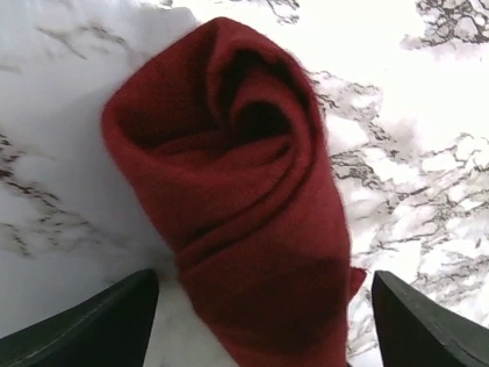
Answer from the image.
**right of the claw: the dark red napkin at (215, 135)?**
No

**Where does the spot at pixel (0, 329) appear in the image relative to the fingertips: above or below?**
Below

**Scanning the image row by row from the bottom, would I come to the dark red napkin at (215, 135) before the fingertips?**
No

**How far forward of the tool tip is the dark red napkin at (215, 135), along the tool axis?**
0.8 inches

